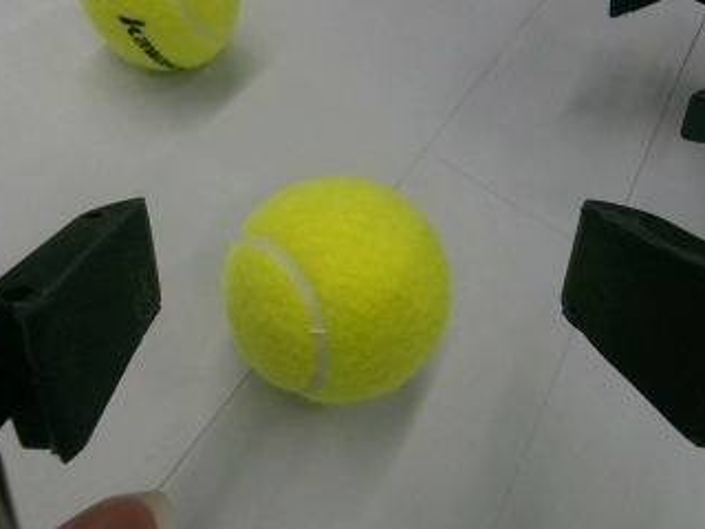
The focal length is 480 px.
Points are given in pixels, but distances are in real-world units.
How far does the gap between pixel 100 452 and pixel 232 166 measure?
0.118 metres

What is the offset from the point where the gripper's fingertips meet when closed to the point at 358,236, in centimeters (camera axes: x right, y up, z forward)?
(0.2, 0.2, 1.0)

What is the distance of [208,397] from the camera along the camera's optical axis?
6.04 inches

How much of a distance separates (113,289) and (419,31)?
0.248 m

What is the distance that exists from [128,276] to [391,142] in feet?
0.537

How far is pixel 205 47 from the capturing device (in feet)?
0.656

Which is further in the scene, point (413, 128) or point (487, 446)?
point (413, 128)

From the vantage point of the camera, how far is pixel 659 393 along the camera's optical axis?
77 millimetres

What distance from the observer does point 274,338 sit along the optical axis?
11.8 cm

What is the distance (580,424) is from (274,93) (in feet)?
0.623

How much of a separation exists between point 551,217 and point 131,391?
0.187 metres

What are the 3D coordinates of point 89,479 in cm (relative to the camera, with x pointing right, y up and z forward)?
(-7.7, -6.3, 13.5)

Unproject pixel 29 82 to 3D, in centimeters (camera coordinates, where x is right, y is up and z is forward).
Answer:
(-14.2, 8.0, 20.2)

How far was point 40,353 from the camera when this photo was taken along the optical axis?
6.1 cm

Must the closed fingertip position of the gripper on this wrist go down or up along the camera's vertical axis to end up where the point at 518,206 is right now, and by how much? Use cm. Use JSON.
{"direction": "up", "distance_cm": 2.2}

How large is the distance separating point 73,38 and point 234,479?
21.2cm

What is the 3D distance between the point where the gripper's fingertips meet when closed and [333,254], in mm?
9

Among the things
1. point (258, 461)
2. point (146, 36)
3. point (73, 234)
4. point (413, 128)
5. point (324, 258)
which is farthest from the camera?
point (413, 128)

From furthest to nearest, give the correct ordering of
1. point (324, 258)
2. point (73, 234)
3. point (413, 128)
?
point (413, 128)
point (324, 258)
point (73, 234)

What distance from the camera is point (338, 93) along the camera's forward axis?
9.22 inches

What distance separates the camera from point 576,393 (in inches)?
7.13

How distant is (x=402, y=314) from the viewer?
0.390 feet

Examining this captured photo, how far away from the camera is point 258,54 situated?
9.34 inches

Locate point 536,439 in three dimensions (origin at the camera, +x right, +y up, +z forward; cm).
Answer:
(6.4, -6.1, 16.9)

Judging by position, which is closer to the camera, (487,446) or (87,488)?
(87,488)

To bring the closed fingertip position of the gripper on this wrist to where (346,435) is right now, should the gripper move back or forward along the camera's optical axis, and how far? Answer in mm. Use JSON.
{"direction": "forward", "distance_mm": 49}
